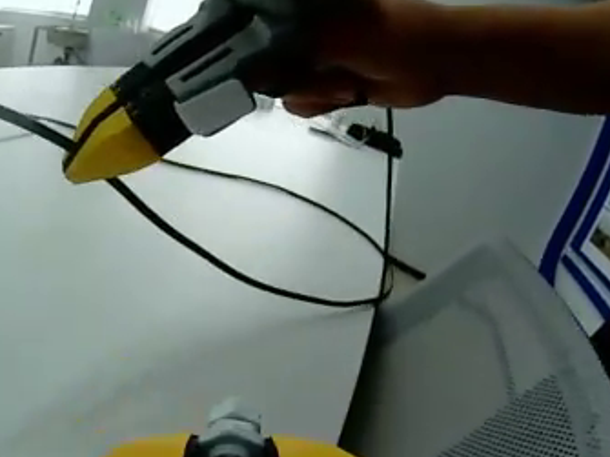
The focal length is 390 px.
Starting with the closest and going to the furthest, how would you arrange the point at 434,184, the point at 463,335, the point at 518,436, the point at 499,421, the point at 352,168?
the point at 518,436 → the point at 499,421 → the point at 463,335 → the point at 352,168 → the point at 434,184

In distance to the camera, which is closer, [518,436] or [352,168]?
[518,436]

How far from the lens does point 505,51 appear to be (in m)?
0.188

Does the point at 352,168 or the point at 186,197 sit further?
the point at 352,168

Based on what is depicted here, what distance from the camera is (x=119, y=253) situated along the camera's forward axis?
1.103 feet

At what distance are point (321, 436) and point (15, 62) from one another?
13.125ft

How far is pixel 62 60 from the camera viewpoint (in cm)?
270.3

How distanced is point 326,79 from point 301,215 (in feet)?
1.374

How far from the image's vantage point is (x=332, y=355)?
0.338 meters

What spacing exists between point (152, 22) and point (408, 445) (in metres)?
3.414

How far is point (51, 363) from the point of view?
0.661ft

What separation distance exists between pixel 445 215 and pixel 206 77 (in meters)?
2.579

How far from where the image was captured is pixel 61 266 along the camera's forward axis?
0.284 metres

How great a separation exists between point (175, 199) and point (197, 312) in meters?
0.218

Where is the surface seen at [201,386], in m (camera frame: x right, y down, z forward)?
(-0.070, 0.110, 0.246)

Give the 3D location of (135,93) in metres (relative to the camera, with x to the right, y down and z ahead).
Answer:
(-0.083, -0.071, 0.176)

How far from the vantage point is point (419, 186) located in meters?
2.532

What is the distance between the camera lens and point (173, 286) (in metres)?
0.329

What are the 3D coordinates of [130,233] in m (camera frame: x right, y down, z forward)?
(-0.181, 0.004, 0.372)

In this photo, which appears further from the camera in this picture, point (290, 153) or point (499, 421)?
point (290, 153)

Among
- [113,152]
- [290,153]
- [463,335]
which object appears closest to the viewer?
[113,152]

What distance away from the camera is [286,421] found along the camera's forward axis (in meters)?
0.250

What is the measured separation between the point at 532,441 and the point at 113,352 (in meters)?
0.287
